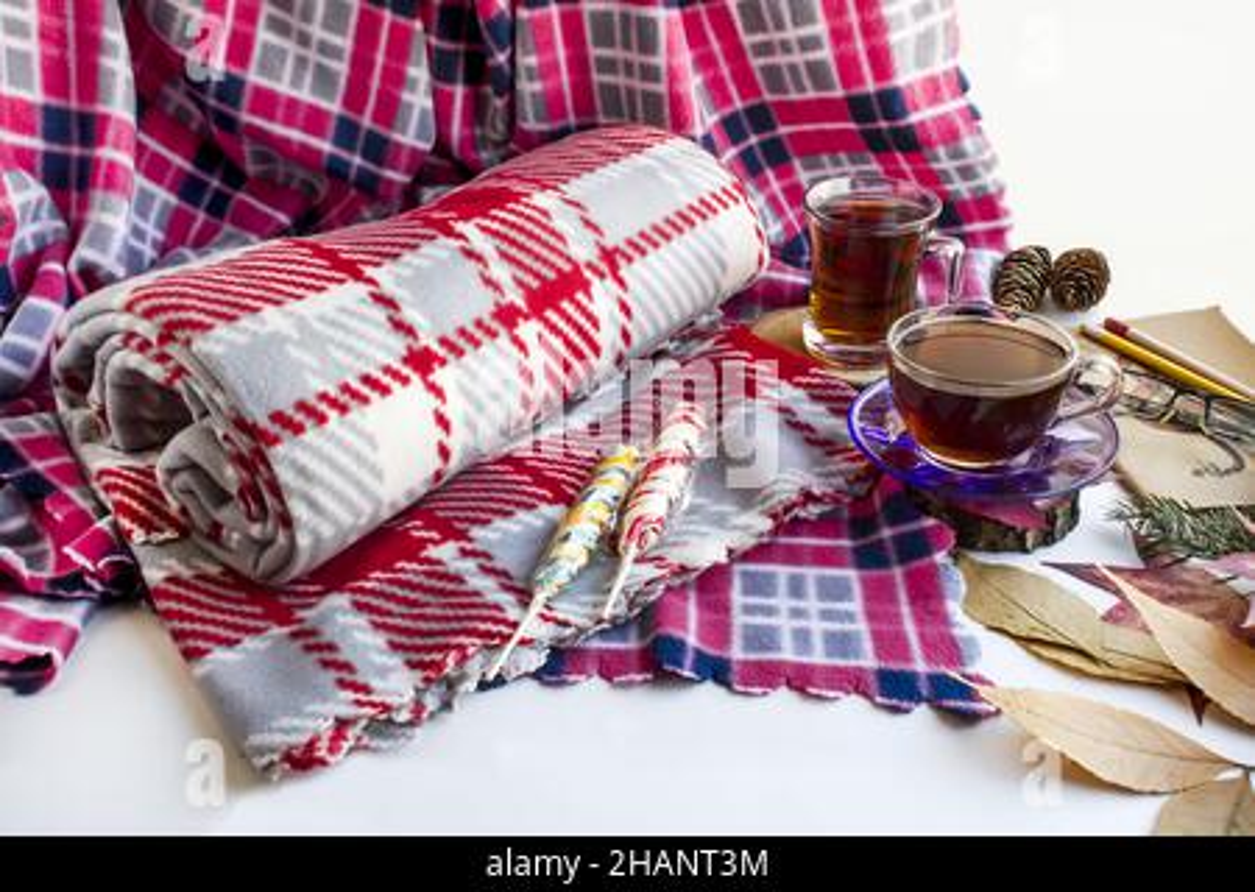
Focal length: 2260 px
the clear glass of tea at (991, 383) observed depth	113 cm.
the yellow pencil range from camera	126 cm.
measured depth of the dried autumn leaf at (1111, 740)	104 cm.
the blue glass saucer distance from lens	116 cm.
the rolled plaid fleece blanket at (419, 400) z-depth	113 cm.
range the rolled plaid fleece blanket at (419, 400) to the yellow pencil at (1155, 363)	42 cm.
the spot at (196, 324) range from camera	111 cm.
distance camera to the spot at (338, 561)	113 cm.
